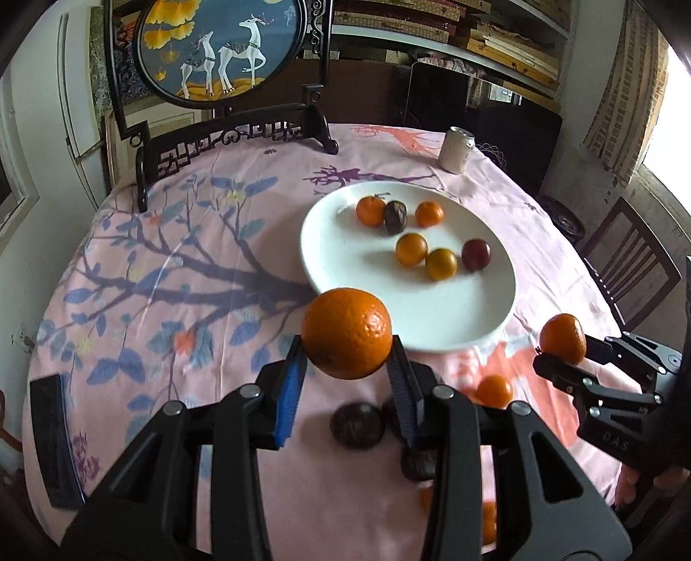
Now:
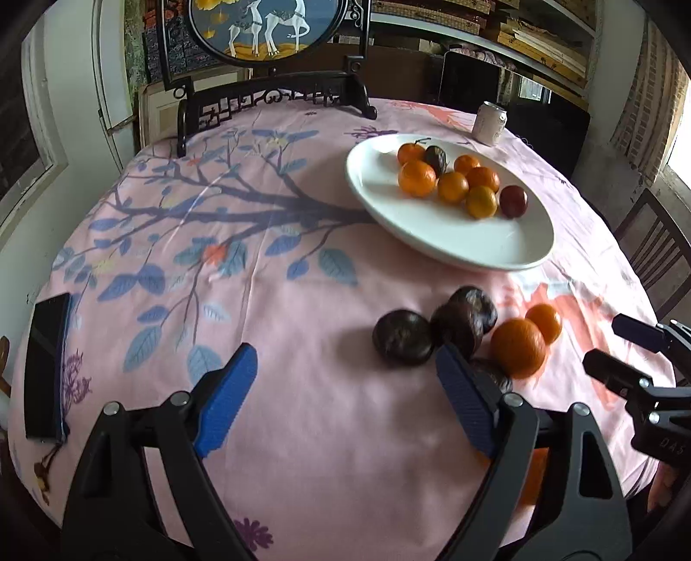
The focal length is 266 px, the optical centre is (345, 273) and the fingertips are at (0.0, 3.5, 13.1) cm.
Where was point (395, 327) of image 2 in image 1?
[348, 419]
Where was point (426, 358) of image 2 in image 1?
[377, 440]
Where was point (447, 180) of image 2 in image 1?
[405, 243]
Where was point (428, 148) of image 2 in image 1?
[388, 204]
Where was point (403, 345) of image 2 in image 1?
[356, 434]
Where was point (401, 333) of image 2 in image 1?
[354, 424]
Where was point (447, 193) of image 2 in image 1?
[405, 257]
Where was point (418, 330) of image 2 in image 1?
[370, 419]
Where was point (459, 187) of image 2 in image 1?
[418, 249]
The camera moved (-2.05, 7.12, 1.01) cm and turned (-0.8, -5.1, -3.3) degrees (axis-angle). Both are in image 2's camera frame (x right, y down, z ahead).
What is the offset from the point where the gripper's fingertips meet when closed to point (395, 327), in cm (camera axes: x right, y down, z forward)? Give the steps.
In image 1: (348, 419)
Lens distortion: too large to triangulate
Depth ≈ 16.5 cm
Right of the camera = (x - centre x) * depth / focal length = (395 - 345) * 16.5 / 266 = 3.1 cm
Down from the camera = (y - centre y) * depth / focal length = (327 - 273) * 16.5 / 266 = 3.3 cm
From the fingertips = (right, down, depth) - fingertips = (3.1, 3.3, 16.5) - (0.0, 3.5, 13.1) = (3.1, -0.2, 3.4) cm
If I closed now, would that point be between the fingertips? no
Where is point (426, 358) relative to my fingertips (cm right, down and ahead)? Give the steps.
In image 1: (377, 440)
Lens distortion: too large to triangulate
Depth ≈ 15.8 cm
Right of the camera ≈ 5.1 cm
Down from the camera ≈ 5.4 cm
From the fingertips = (right, down, depth) - fingertips = (5.1, 5.4, 15.8) - (0.0, 3.5, 13.1) = (5.1, 1.9, 2.7) cm
If I closed now, would that point be between the fingertips? no
